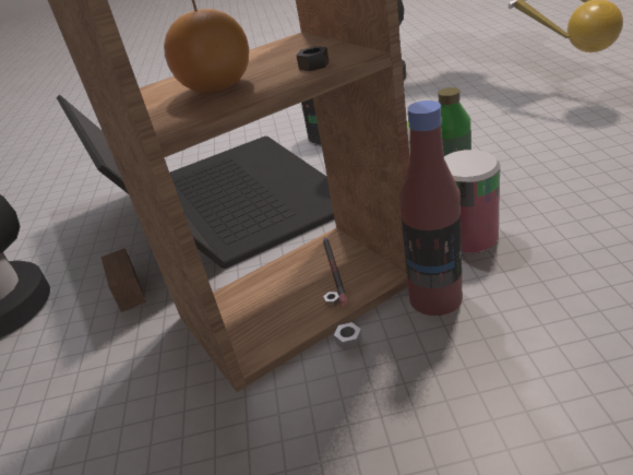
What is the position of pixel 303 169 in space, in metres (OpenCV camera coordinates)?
(-0.021, -0.112, 0.929)

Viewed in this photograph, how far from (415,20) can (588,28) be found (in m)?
0.813

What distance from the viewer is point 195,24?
1.497ft

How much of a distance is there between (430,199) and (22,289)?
541mm

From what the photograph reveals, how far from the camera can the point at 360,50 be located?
531mm

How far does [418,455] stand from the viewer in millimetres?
478

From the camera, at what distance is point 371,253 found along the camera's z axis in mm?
707

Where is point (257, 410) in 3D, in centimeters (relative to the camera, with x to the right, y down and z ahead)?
(-5.8, 17.0, 54.9)

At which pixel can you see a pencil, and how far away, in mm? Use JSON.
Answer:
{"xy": [335, 272], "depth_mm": 676}

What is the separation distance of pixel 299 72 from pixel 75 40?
7.35 inches

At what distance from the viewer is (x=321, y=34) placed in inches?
23.33

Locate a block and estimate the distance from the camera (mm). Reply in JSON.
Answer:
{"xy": [122, 280], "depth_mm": 701}

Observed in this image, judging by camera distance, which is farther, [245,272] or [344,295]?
[245,272]

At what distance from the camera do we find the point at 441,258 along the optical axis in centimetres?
56.9

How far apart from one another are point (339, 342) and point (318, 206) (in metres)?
0.280

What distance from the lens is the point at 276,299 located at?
664 millimetres

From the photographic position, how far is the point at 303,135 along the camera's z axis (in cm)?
107.2

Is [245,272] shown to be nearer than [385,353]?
No

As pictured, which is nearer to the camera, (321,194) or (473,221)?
(473,221)

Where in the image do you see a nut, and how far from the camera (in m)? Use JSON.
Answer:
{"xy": [312, 58], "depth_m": 0.499}

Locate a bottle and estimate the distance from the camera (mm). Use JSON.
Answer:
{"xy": [430, 217], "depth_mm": 541}
